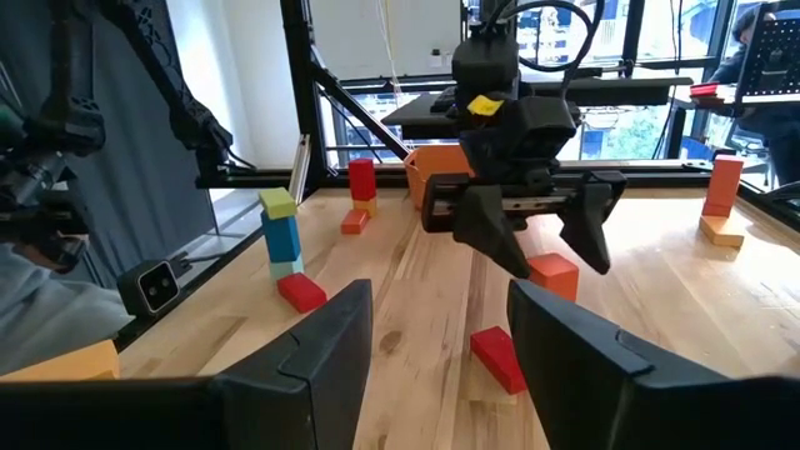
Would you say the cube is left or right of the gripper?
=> right
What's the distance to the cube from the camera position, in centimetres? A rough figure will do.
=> 30
